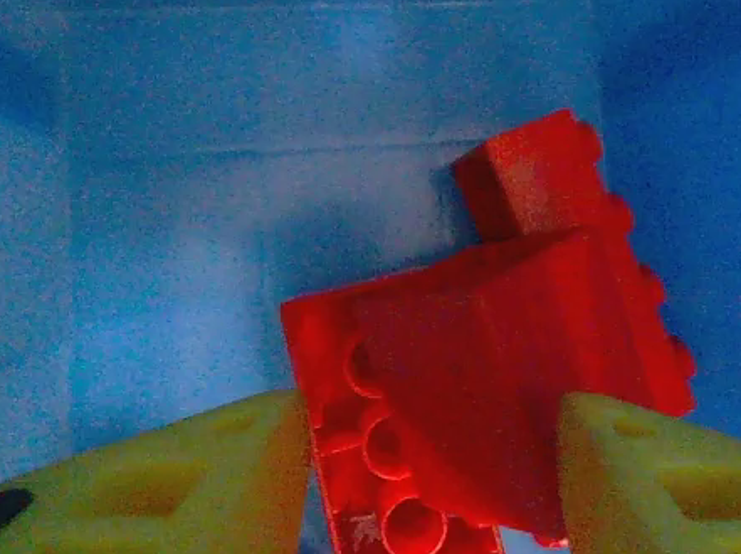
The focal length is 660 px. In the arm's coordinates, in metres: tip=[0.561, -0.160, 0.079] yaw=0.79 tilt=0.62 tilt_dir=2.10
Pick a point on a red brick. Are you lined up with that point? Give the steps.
Red brick: pixel (472, 407)
Spot straight below the gripper: (413, 404)
Offset right in the image ≈ 0.008 m
Offset up in the image ≈ 0.001 m
Image right, in the arm's axes = (cos(yaw), sin(yaw)) = (cos(0.79), sin(0.79)) = (0.704, 0.710)
Image up, in the arm's axes = (-sin(yaw), cos(yaw)) = (-0.710, 0.704)
Move = offset right * image right + offset up * image up = 0.008 * (0.704, 0.710) + 0.001 * (-0.710, 0.704) = (0.005, 0.006) m
Target = tip + move = (0.561, -0.160) + (0.005, 0.006) = (0.566, -0.154) m
Length of the move = sqrt(0.005^2 + 0.006^2) = 0.008 m
Lined up (within 0.02 m)? 0.008 < 0.02, so yes
